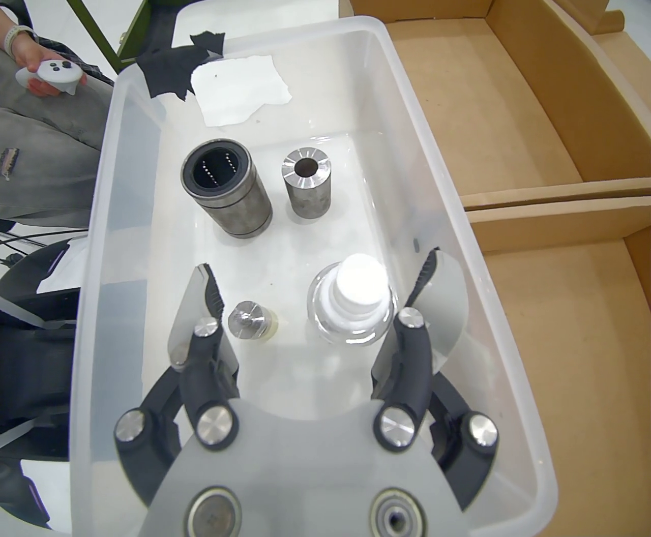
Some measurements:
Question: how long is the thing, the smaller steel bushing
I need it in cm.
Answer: 6.2 cm

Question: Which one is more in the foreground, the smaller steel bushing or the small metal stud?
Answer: The small metal stud

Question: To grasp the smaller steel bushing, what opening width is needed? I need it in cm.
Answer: 3.5 cm

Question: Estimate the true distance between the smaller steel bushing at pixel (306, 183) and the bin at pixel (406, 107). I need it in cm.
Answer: 8.3 cm

